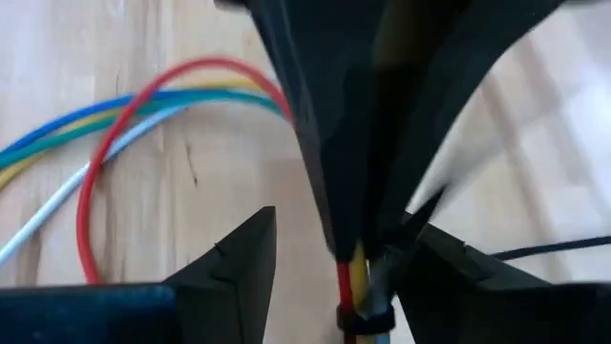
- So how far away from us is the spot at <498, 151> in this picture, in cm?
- 20.4 centimetres.
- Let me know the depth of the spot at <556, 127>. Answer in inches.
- 8.6 inches.
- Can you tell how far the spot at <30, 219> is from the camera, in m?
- 0.151 metres.
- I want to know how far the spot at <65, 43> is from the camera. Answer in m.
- 0.185 metres.
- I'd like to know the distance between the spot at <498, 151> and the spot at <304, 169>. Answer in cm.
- 13.2 centimetres.
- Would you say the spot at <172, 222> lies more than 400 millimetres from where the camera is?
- No.
